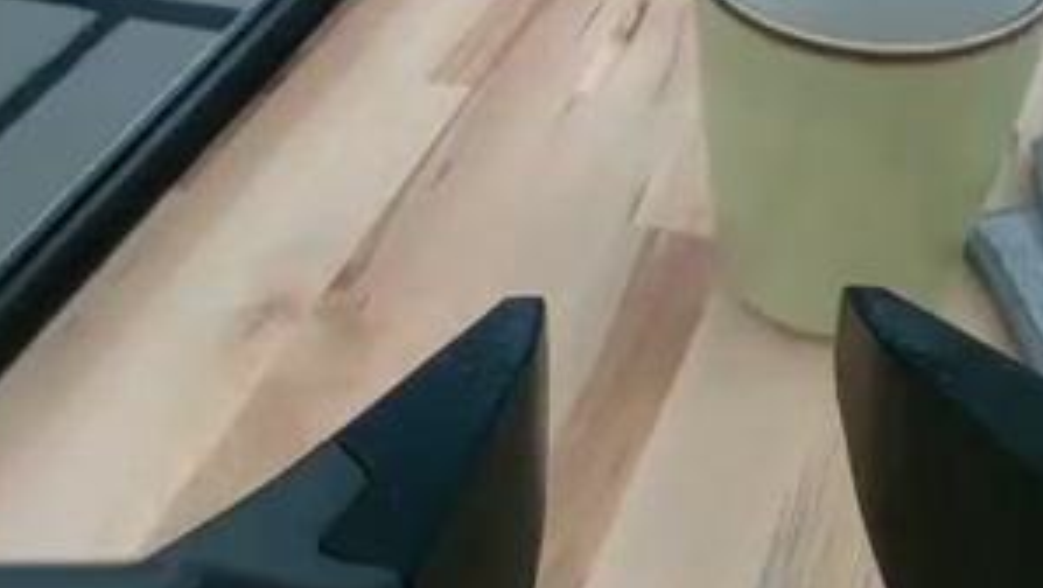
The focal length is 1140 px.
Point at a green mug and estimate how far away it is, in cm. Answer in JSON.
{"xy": [869, 50], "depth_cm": 26.3}
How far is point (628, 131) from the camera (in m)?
0.442
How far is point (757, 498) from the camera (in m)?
0.317
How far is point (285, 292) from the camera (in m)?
0.405
